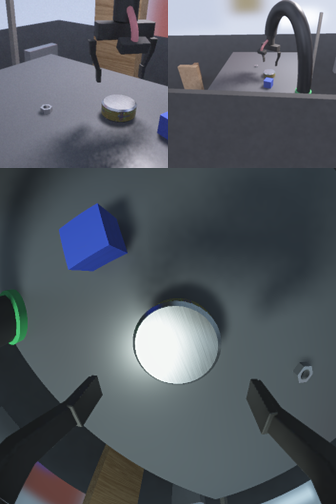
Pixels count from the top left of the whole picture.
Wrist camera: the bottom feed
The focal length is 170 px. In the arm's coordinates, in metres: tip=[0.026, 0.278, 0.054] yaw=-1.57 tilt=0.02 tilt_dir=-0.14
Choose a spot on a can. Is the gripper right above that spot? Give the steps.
Can: pixel (177, 341)
Spot straight below the gripper: (176, 354)
Offset right in the picture ≈ 0.001 m
Offset up in the picture ≈ 0.013 m
Picture right, in the arm's axes = (cos(yaw), sin(yaw)) = (cos(-1.57), sin(-1.57)) = (0.001, -1.000)
Picture up, in the arm's axes = (-sin(yaw), cos(yaw)) = (1.000, 0.001)
Move = offset right * picture right + offset up * picture up = 0.001 * (0.001, -1.000) + 0.013 * (1.000, 0.001) = (0.013, -0.001) m
New position = tip + move = (0.026, 0.278) + (0.013, -0.001) = (0.039, 0.277) m
Length of the move = sqrt(0.013^2 + (-0.001)^2) = 0.013 m
Lined up (within 0.02 m)? 0.013 < 0.02, so yes
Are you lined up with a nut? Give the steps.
Nut: pixel (305, 375)
Spot straight below the gripper: (176, 354)
Offset right in the picture ≈ 0.179 m
Offset up in the picture ≈ -0.048 m
Picture right, in the arm's axes = (cos(yaw), sin(yaw)) = (cos(-1.57), sin(-1.57)) = (0.001, -1.000)
Picture up, in the arm's axes = (-sin(yaw), cos(yaw)) = (1.000, 0.001)
Move = offset right * picture right + offset up * picture up = 0.179 * (0.001, -1.000) + (-0.048) * (1.000, 0.001) = (-0.048, -0.179) m
New position = tip + move = (0.026, 0.278) + (-0.048, -0.179) = (-0.022, 0.099) m
Length of the move = sqrt((-0.048)^2 + (-0.179)^2) = 0.185 m
Lined up (within 0.02 m)? 0.185 >= 0.02, so no
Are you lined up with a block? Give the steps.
Block: pixel (91, 240)
Spot straight below the gripper: (176, 354)
Offset right in the picture ≈ -0.072 m
Offset up in the picture ≈ 0.107 m
Picture right, in the arm's axes = (cos(yaw), sin(yaw)) = (cos(-1.57), sin(-1.57)) = (0.001, -1.000)
Picture up, in the arm's axes = (-sin(yaw), cos(yaw)) = (1.000, 0.001)
Move = offset right * picture right + offset up * picture up = -0.072 * (0.001, -1.000) + 0.107 * (1.000, 0.001) = (0.107, 0.072) m
New position = tip + move = (0.026, 0.278) + (0.107, 0.072) = (0.133, 0.350) m
Length of the move = sqrt(0.107^2 + 0.072^2) = 0.129 m
Lined up (within 0.02 m)? 0.129 >= 0.02, so no
